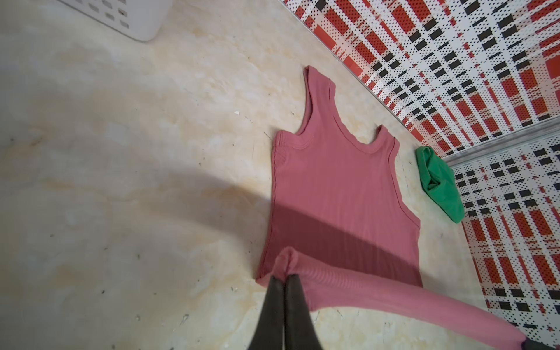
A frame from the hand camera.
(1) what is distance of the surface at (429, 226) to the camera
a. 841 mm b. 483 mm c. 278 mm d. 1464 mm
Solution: b.
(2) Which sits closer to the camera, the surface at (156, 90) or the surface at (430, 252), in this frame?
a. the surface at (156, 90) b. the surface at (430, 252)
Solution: a.
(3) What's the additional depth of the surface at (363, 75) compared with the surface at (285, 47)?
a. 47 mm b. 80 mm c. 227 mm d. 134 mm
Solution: c.
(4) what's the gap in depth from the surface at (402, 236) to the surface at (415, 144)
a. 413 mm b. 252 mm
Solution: b.
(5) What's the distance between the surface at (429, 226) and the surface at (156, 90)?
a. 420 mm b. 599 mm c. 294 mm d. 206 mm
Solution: b.
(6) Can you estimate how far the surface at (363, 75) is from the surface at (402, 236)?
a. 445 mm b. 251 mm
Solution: a.
